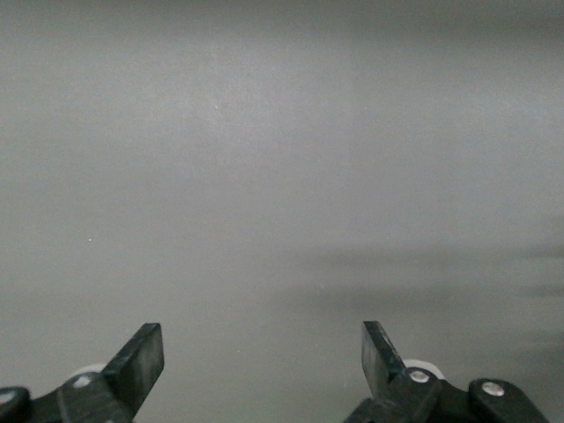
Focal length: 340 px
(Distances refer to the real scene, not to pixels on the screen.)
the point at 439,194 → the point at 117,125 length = 51cm
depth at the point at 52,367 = 59cm
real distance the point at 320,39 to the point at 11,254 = 60cm
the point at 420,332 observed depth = 57cm
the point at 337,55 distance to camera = 51cm
